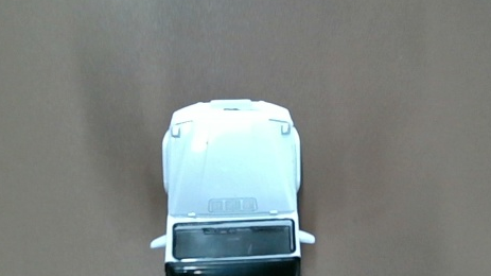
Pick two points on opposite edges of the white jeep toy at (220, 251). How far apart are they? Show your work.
Real span ≈ 4.5 cm
Endpoints: (166, 252), (300, 250)
Apparent span = sqrt((300 - 166)^2 + (252 - 250)^2) = 134 px
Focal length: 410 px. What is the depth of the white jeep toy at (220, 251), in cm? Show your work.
Distance = focal length * real span / apparent span = 410 * 4.5 / 134 = 13.8 cm
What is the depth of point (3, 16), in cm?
16.3
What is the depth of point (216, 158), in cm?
14.7
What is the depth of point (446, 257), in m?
0.19
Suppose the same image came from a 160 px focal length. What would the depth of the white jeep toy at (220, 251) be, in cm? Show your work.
Distance = focal length * real span / apparent span = 160 * 4.5 / 134 = 5.4 cm
